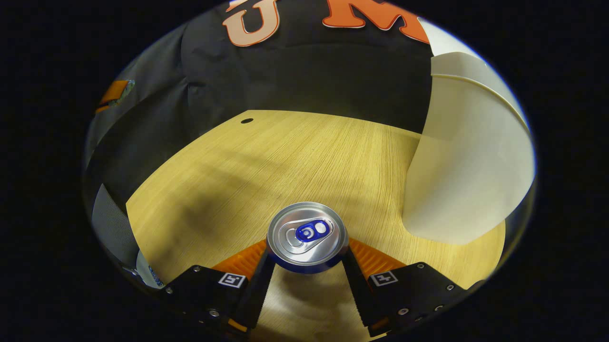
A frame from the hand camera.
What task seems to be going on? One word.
Grasping
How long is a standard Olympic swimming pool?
50 metres
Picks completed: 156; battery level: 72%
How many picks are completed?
156 picks
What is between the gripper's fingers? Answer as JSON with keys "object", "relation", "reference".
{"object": "can", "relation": "between", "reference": "gripper fingers"}
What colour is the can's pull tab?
Blue
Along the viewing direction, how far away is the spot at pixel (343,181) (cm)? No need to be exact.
29 centimeters
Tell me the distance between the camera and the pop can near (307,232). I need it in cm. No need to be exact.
11 centimeters
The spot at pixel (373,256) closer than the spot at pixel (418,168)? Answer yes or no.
yes
